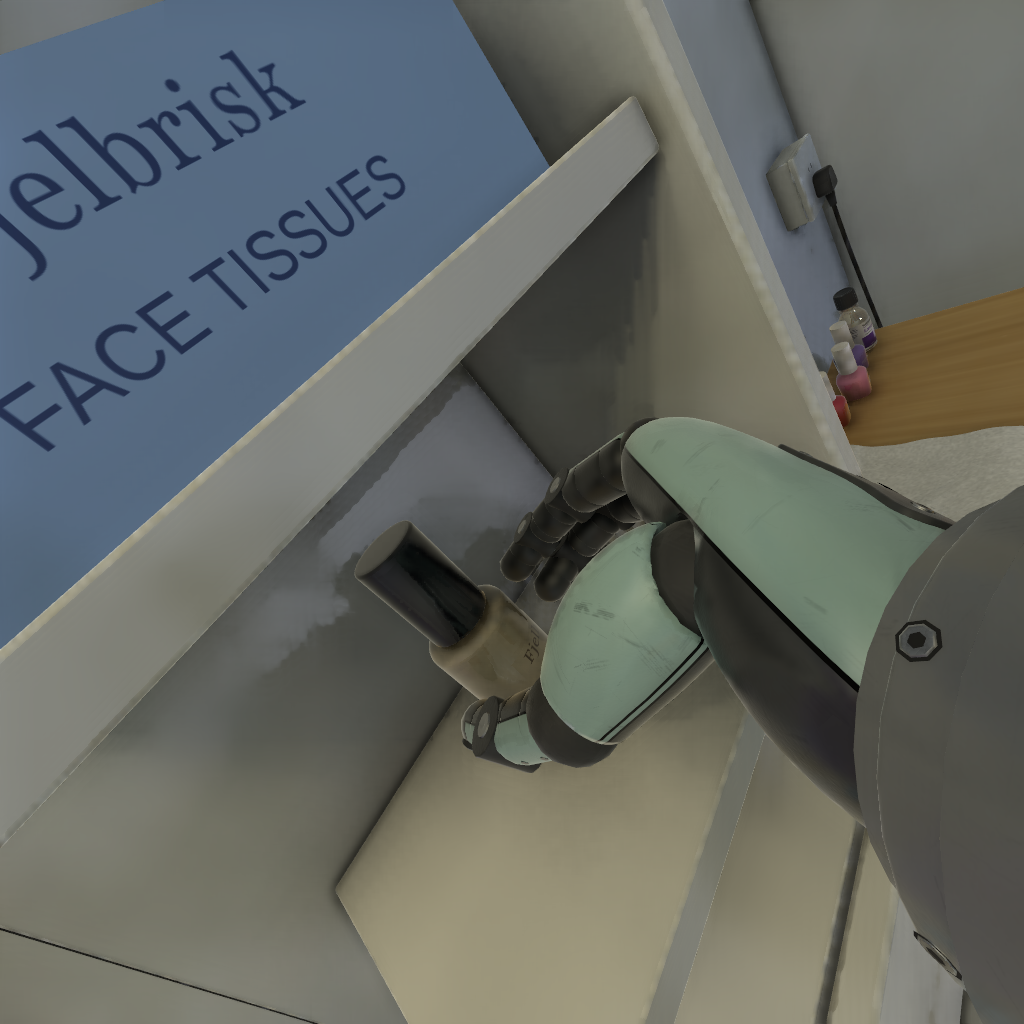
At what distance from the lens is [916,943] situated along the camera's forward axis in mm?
200

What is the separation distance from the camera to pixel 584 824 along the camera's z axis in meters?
0.168

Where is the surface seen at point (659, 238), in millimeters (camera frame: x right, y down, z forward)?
(50, -93, 164)

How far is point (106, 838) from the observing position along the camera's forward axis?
17.3cm

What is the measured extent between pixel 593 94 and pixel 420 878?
0.921 ft

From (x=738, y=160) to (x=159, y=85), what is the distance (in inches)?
28.63

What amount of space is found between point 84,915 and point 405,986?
0.114 m

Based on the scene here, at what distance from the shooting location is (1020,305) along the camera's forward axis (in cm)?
52.2

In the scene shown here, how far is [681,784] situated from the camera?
0.515ft

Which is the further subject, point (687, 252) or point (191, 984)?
point (191, 984)

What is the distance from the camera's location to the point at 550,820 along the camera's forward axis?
176 millimetres

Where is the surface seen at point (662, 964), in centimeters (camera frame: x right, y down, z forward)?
(4.0, 12.0, 12.9)

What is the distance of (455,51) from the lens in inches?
4.79

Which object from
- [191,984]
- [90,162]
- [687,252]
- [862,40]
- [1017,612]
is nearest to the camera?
[1017,612]

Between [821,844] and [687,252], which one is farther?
[821,844]

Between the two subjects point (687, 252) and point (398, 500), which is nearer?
point (687, 252)

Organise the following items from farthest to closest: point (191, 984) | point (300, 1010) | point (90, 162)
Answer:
1. point (300, 1010)
2. point (191, 984)
3. point (90, 162)

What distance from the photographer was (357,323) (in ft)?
0.339

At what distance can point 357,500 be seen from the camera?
0.765ft

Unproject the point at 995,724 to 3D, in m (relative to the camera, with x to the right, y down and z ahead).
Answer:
(0.036, 0.016, 0.036)

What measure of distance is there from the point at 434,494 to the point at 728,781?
0.179 metres

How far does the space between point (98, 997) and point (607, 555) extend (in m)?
0.241

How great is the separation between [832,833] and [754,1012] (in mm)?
75
